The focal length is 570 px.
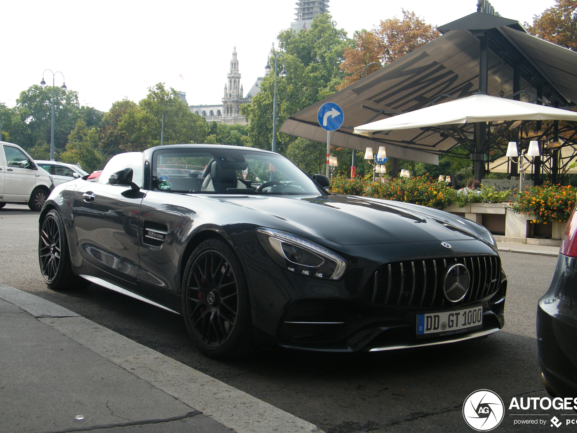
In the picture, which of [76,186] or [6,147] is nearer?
[76,186]

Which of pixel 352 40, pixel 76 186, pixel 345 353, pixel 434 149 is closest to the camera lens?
pixel 345 353

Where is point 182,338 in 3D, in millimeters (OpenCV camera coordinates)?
(-741, 852, 4016)

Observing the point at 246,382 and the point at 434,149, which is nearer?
the point at 246,382

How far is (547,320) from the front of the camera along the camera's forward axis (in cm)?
228

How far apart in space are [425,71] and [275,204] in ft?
58.4

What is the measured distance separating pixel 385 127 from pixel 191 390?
1254 cm

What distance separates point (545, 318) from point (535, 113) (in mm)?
11807

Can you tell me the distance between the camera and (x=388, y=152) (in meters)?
25.3

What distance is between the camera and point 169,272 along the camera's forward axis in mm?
3833

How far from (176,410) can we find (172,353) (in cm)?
112

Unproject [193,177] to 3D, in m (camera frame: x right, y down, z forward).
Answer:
(-0.74, -0.31, 4.50)

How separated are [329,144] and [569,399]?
10840mm

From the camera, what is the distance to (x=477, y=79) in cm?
2297

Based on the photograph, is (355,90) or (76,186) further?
(355,90)

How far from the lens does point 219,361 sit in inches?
136

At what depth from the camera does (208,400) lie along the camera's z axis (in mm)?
2697

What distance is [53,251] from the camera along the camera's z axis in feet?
18.0

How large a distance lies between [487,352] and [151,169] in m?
2.85

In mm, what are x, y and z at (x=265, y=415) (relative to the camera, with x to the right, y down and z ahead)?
(-102, 887, 2553)

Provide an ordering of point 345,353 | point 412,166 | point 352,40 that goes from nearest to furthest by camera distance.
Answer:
point 345,353 < point 412,166 < point 352,40

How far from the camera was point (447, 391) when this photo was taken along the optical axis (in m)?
3.02

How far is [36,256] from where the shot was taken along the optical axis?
7.81 metres
